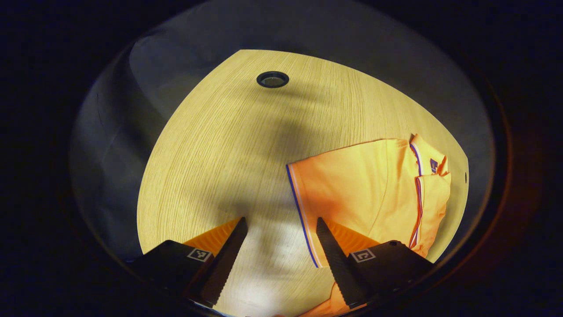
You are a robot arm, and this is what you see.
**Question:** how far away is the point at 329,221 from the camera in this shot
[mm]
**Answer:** 138 mm

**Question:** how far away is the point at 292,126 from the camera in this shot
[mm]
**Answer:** 189 mm

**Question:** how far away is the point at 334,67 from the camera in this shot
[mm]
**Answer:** 239 mm

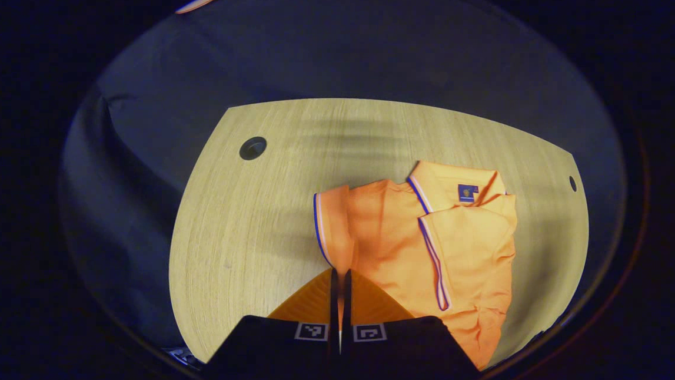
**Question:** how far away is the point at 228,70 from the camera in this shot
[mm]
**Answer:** 252 mm

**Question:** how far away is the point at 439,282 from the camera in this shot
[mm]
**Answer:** 195 mm

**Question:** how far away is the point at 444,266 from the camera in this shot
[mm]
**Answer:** 201 mm

